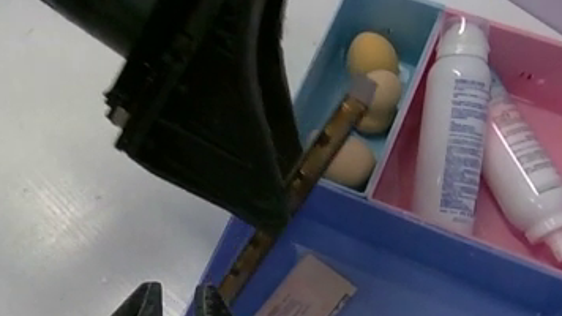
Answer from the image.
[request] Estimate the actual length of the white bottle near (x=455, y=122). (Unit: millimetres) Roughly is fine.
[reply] Around 147mm
